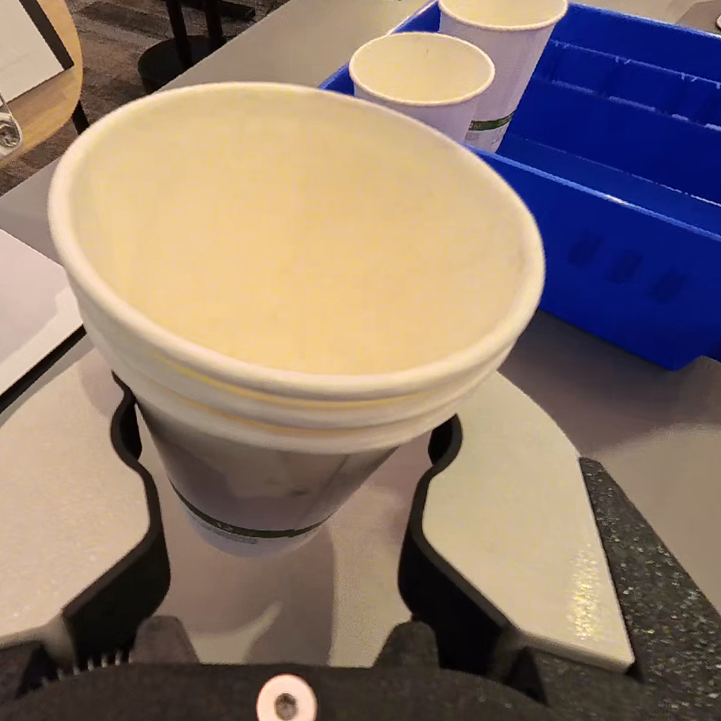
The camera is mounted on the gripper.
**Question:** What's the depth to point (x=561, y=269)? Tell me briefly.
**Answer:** Point (x=561, y=269) has a depth from the camera of 31.9 cm.

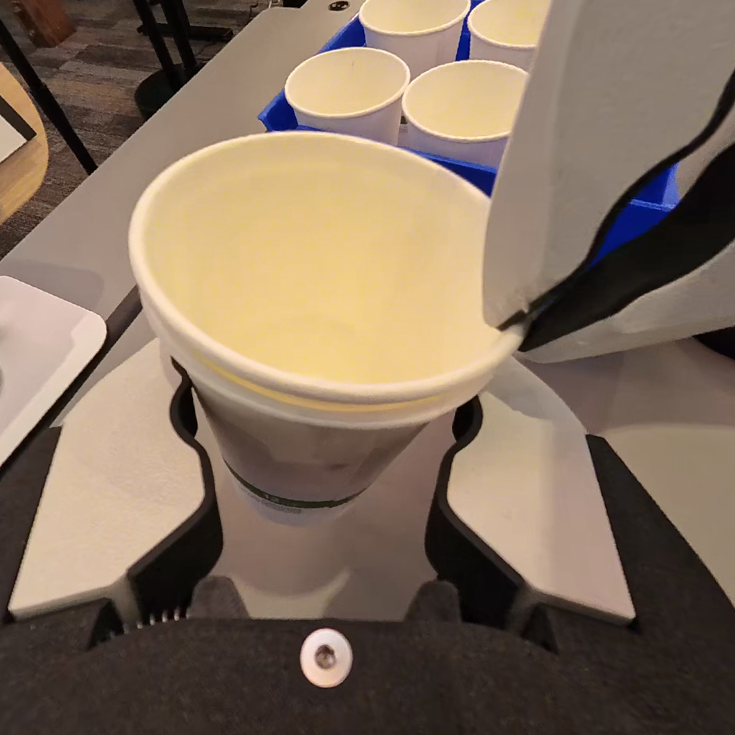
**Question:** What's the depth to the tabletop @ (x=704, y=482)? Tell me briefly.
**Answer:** The tabletop @ (x=704, y=482) has a depth from the camera of 27.2 cm.

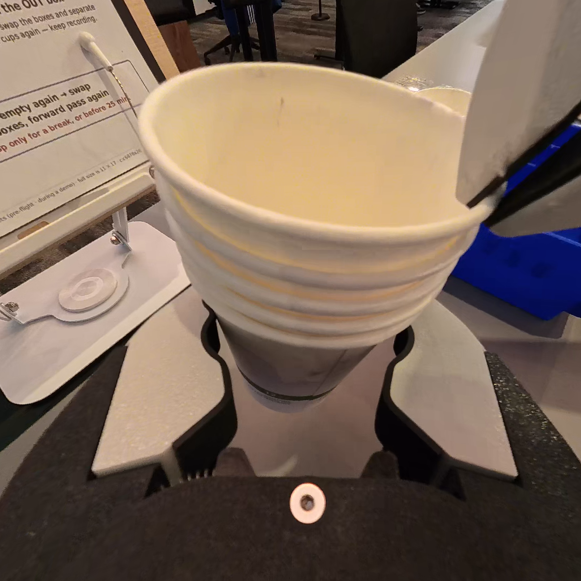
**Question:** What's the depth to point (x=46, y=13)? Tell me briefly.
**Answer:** Point (x=46, y=13) has a depth from the camera of 20.9 cm.

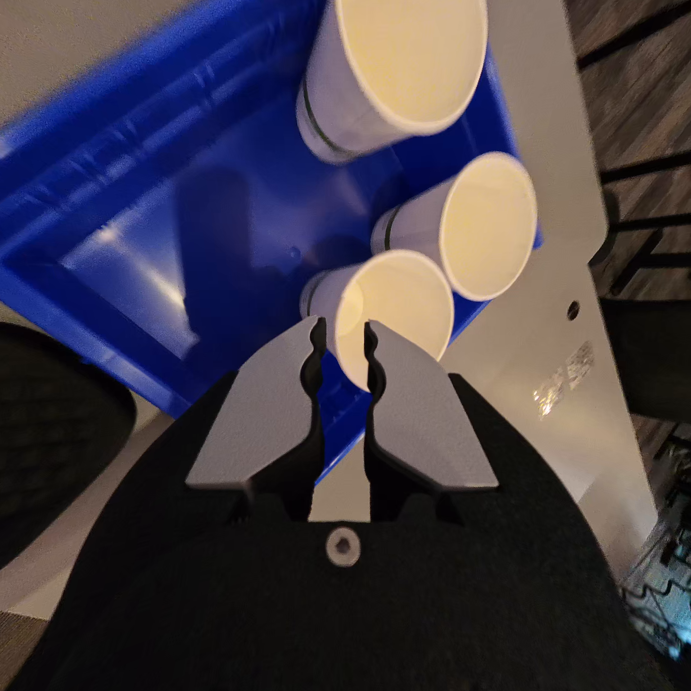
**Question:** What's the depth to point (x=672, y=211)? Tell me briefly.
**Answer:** Point (x=672, y=211) has a depth from the camera of 191.8 cm.

